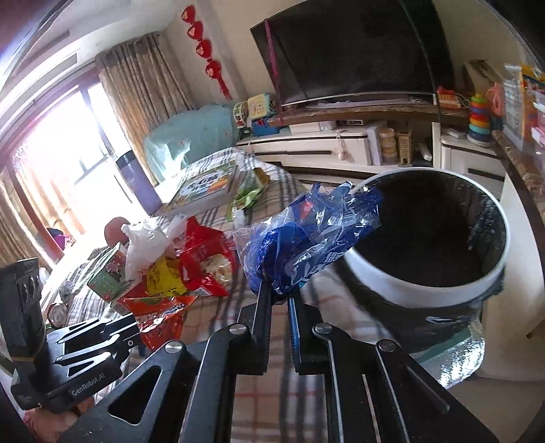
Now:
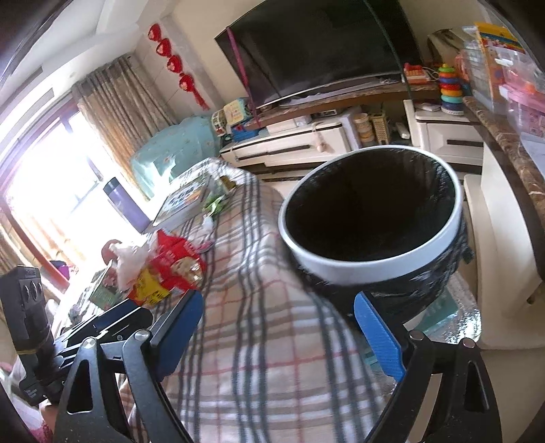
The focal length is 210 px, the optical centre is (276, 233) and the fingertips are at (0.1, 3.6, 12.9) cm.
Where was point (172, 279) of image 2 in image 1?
[200, 278]
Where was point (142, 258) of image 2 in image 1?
[161, 247]
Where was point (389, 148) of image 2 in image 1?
[440, 172]
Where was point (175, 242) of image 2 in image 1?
[211, 235]
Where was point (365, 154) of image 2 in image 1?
[417, 173]
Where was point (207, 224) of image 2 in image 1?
[238, 217]
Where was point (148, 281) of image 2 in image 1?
[163, 274]
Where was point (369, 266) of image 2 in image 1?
[434, 292]
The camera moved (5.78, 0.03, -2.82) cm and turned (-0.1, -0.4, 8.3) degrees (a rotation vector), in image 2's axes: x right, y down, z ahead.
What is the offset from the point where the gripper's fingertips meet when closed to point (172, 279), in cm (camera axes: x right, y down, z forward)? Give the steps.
In image 1: (200, 278)
Lens distortion: too large to triangulate
Depth ≈ 22.6 cm
Right of the camera ≈ -12.5 cm
Down from the camera ≈ 5.4 cm
Offset = (right, down, depth) − fingertips = (-12.5, 5.4, 22.6) − (0.1, 3.6, 12.9) = (-12.6, 1.8, 9.7) cm
Would the fingertips close on that exact spot? no
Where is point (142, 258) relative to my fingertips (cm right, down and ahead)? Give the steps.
In image 1: (161, 247)
Lens distortion: too large to triangulate
Depth ≈ 25.6 cm
Right of the camera ≈ -19.3 cm
Down from the camera ≈ 3.5 cm
Offset = (right, down, depth) − fingertips = (-19.3, 3.5, 25.6) − (0.1, 3.6, 12.9) = (-19.4, -0.1, 12.7) cm
Would the fingertips close on that exact spot? no
